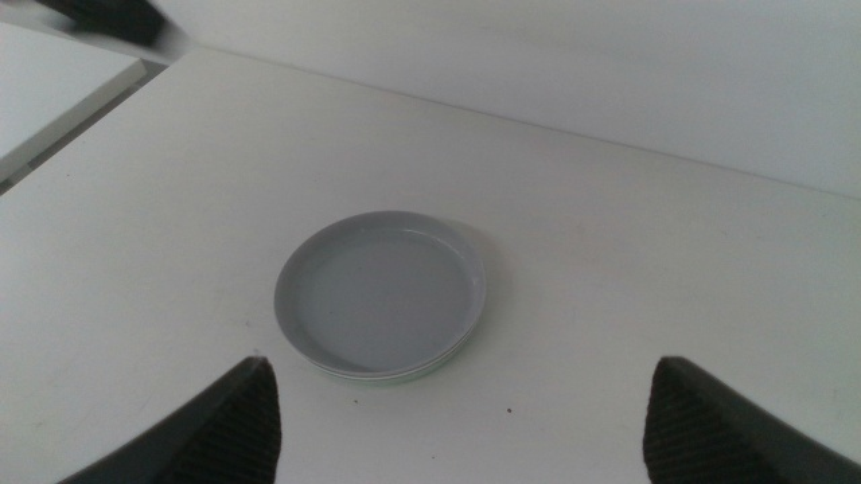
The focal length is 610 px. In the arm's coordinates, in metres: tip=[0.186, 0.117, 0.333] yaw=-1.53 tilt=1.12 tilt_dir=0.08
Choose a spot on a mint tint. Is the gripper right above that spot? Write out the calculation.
Mint tint: at (402, 379)
Spot straight below the gripper: below the picture
Gap right in the picture: about -0.061 m
Gap up in the picture: about 0.202 m
Picture right, in the arm's axes = (cos(yaw), sin(yaw)) = (cos(-1.53), sin(-1.53)) = (0.041, -0.999)
Picture up, in the arm's axes = (-sin(yaw), cos(yaw)) = (0.999, 0.041)
Move = gap right * picture right + gap up * picture up = -0.061 * (0.041, -0.999) + 0.202 * (0.999, 0.041) = (0.199, 0.069) m
New position = tip + move = (0.186, 0.117) + (0.199, 0.069) = (0.385, 0.186) m
Length of the move = sqrt(0.199^2 + 0.069^2) = 0.211 m
Lined up (within 0.02 m)? 0.211 >= 0.02, so no
